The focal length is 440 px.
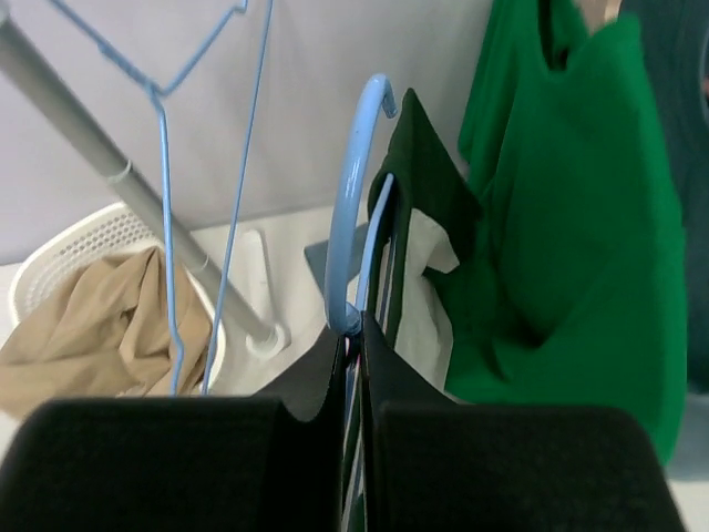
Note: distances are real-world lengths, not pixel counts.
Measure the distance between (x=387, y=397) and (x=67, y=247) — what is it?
0.743 meters

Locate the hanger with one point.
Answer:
[352, 222]

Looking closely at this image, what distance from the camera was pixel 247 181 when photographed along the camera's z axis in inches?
25.94

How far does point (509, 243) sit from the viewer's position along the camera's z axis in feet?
1.502

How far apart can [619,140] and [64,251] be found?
2.426 ft

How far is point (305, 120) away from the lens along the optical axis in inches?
22.48

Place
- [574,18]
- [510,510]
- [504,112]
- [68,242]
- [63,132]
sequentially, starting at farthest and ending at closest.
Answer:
[68,242] → [504,112] → [574,18] → [63,132] → [510,510]

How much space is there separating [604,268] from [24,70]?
30.4 centimetres

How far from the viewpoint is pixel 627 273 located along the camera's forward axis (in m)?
0.197

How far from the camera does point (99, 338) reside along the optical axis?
1.873 feet

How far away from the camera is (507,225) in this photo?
0.461m

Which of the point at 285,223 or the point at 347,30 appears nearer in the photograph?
the point at 347,30

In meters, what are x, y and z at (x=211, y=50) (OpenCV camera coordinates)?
(-0.162, -0.237, 0.467)

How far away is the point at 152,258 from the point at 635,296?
59.1cm

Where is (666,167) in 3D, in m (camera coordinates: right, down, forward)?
(0.130, -0.042, 0.181)

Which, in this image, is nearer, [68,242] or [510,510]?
[510,510]

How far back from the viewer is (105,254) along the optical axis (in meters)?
0.701

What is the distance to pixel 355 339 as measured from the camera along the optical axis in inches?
4.66
